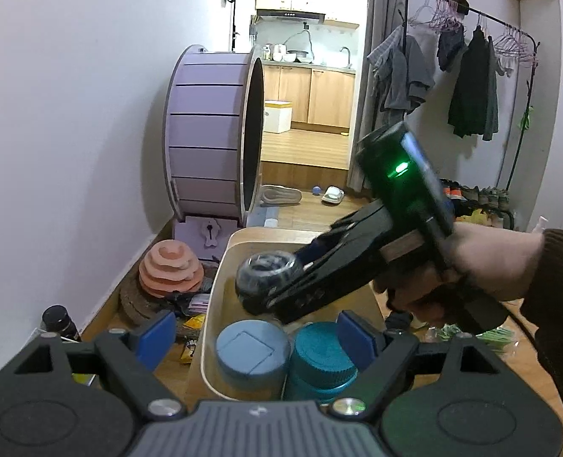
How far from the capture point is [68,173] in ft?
2.22

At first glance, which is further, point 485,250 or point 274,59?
point 274,59

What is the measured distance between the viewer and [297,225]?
1.71m

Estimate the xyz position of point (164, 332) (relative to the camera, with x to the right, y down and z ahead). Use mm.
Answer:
(-50, 44, 123)

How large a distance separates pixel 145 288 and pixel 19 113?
28.62 inches

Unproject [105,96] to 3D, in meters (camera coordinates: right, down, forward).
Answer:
(-0.519, -0.407, 0.782)

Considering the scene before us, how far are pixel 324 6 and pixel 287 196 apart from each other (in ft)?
8.91

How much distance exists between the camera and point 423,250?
19.8 cm

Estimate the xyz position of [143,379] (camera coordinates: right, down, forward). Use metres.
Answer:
(-0.034, 0.038, 0.067)

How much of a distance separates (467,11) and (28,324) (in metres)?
2.67

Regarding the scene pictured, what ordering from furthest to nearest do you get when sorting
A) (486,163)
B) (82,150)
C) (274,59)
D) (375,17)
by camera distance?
(274,59) → (486,163) → (375,17) → (82,150)

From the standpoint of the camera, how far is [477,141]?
1.94 metres

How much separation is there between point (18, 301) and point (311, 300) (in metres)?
0.69

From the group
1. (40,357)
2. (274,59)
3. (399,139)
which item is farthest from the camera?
(274,59)

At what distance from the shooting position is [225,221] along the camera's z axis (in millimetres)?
1255

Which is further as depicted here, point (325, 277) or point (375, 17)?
point (375, 17)

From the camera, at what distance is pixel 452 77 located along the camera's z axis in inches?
69.17

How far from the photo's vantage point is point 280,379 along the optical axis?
0.615 ft

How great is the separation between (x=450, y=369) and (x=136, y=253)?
1246 millimetres

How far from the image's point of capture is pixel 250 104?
5.331ft

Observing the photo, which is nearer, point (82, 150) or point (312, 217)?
point (82, 150)

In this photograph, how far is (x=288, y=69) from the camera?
3.26 metres

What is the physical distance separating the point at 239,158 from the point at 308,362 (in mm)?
911
